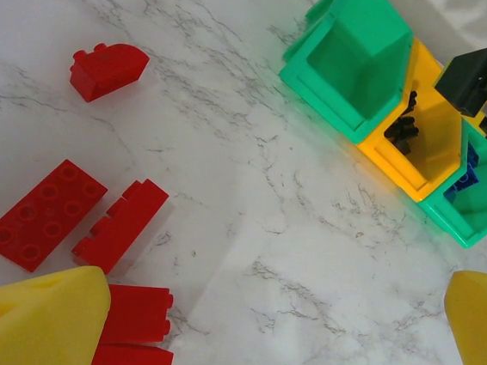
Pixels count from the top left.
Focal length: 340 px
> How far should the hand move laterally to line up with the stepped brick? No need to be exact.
left by 4 inches
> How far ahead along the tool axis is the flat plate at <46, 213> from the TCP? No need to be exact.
4 inches
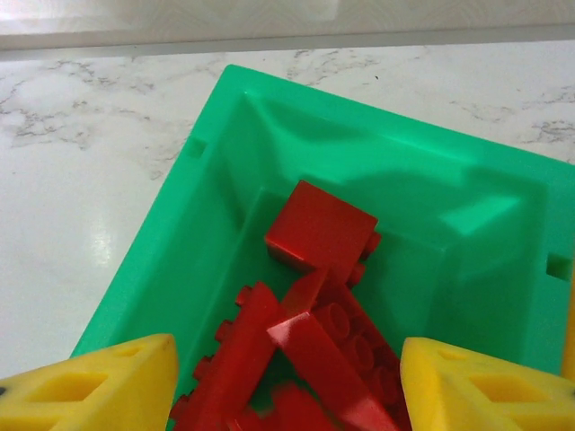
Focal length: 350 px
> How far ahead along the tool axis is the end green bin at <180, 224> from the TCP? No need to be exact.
1 inch
